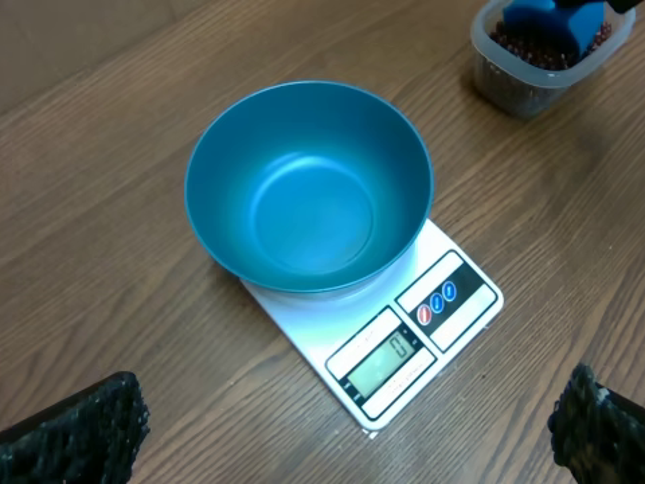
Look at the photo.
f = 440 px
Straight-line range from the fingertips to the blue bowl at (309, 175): 29.1 cm.
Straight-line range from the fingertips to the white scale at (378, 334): 24.0 cm.
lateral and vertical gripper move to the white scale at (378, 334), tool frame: Right by 1.6 cm and down by 13.6 cm.
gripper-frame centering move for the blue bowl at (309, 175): Left by 4.1 cm and down by 3.9 cm.
